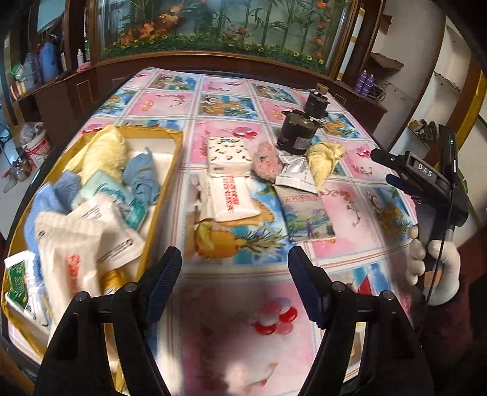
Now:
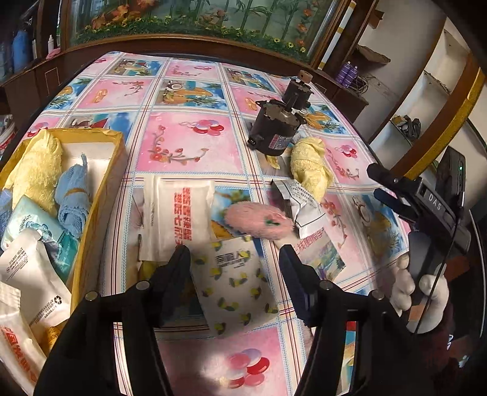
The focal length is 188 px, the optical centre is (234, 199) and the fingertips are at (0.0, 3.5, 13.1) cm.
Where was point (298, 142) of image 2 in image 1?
[315, 143]
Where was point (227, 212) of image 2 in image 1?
[263, 193]
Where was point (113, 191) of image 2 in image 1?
[176, 174]
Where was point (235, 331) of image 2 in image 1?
[271, 278]
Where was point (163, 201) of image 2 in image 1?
[216, 182]
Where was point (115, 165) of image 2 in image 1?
[179, 154]
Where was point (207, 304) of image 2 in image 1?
[252, 256]
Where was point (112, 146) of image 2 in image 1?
[172, 142]
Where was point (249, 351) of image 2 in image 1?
[281, 299]
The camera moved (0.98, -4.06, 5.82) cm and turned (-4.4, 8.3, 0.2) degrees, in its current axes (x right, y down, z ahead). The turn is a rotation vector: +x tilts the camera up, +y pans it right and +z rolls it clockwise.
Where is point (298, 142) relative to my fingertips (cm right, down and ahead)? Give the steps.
In image 1: (315, 143)
Lens distortion: too large to triangulate
Estimated depth ≈ 24.7 cm
Right of the camera ≈ 9.1 cm
Down from the camera ≈ -8.2 cm
Offset = (right, down, depth) - fingertips = (9.1, -8.2, 24.7) - (0.0, 3.5, 13.1) = (9.1, -11.7, 11.6) cm
Between the fingers? no
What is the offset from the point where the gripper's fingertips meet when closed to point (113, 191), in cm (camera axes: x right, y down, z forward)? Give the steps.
In image 1: (176, 174)
Lens distortion: significant, but it mostly cancels in the depth
Without the rotation = (176, 174) rotated by (4.4, -8.3, -0.2) degrees = (143, 157)
Parallax in y = 157 - 191 = -34 px
Pixels from centre = 157 - 199 = -42 px
Depth = (focal length · move down - pixels from centre · move ahead) / parallax = (188 · (-4.06) - (-42) · 5.82) / (-34) = (-763.28 - (-244.44)) / (-34) = -518.84 / (-34) = 15.3 cm
Right of the camera ≈ -11.5 cm
Down from the camera ≈ -0.8 cm
Offset = (right, down, depth) - fingertips = (-11.5, -0.8, 15.3) - (0.0, 3.5, 13.1) = (-11.5, -4.3, 2.2) cm
Between the fingers? no
